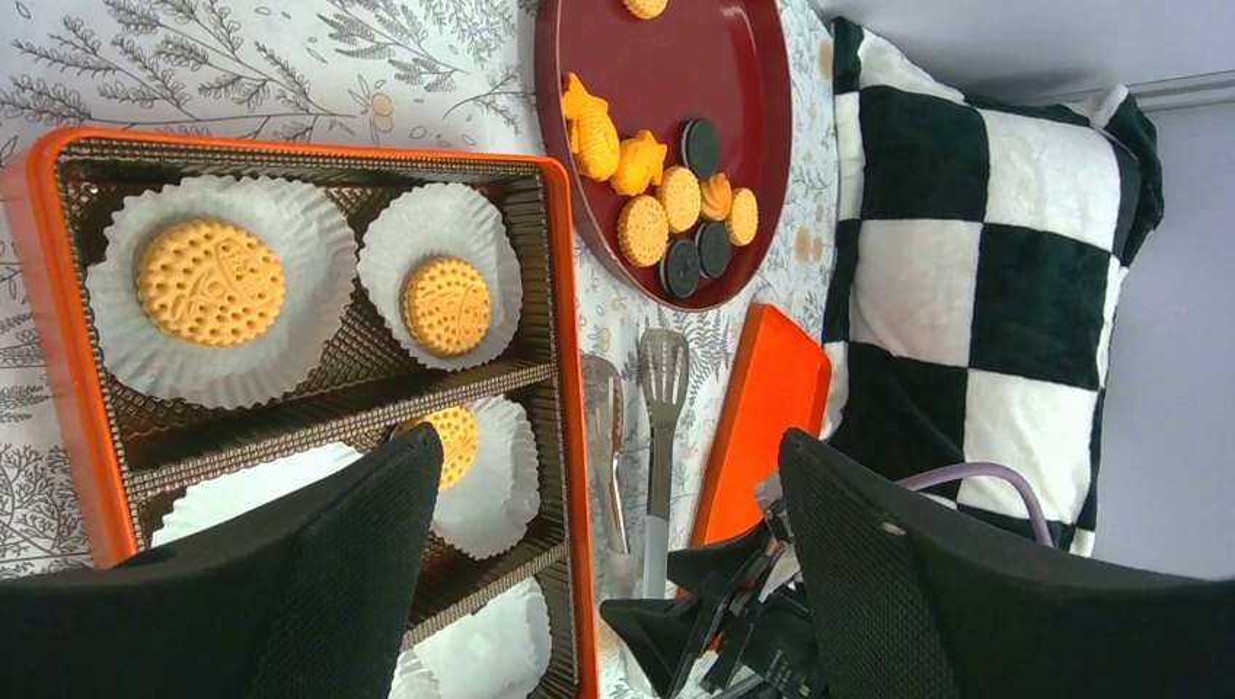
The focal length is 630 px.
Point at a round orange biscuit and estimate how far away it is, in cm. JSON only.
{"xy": [211, 284], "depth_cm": 23.0}
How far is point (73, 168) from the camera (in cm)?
19.0
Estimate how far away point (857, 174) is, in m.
0.72
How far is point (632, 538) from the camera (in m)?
0.48
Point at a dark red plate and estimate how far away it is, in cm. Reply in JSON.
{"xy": [692, 64], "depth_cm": 47.9}
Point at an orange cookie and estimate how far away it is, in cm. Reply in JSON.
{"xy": [641, 222], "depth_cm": 42.8}
